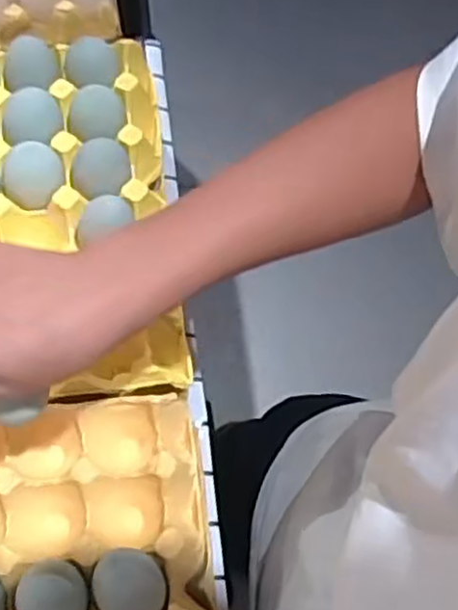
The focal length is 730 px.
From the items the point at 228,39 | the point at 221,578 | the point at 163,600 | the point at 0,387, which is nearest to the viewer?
the point at 0,387

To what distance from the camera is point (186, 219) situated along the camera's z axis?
377 mm

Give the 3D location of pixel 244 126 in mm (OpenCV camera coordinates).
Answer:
(39, -534, 2347)

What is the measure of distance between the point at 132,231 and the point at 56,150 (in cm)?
20.6

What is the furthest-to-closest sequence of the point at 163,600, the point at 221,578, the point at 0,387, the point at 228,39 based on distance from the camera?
the point at 228,39 → the point at 221,578 → the point at 163,600 → the point at 0,387

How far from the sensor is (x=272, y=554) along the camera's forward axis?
0.497 metres

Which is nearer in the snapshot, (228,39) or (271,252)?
(271,252)

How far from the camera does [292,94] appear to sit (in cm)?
243.7

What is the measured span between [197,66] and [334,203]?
6.197ft

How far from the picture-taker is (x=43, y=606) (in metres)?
0.386

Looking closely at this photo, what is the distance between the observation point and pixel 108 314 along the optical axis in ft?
1.154

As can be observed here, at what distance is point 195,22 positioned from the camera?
2.102 meters

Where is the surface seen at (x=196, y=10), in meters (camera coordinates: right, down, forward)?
(-0.097, -0.779, 2.091)

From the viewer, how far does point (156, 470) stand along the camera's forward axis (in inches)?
17.26

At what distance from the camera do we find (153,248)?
0.367 metres

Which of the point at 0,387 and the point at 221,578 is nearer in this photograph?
the point at 0,387

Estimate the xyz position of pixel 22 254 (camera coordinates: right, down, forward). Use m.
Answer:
(-0.104, -0.024, 0.365)

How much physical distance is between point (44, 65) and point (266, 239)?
0.306 m

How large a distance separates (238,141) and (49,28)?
5.457ft

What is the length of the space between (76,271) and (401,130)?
0.171 metres

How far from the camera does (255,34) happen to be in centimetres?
236.2

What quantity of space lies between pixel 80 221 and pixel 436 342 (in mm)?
304

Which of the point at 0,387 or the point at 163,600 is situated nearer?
the point at 0,387
